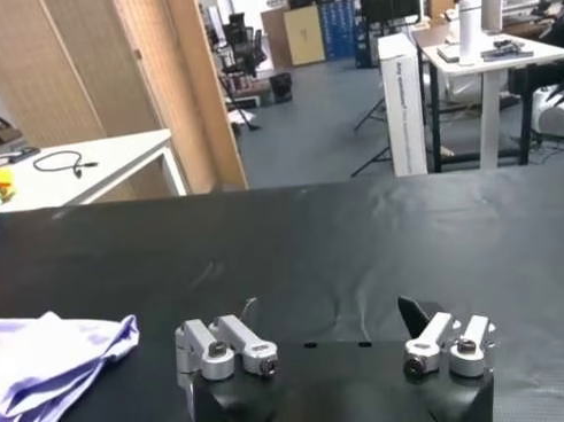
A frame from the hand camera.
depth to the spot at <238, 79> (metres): 6.06
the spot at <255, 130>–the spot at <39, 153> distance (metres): 2.96
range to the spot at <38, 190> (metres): 1.08
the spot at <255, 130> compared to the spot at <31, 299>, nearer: spot at <31, 299>
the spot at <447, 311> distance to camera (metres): 0.35
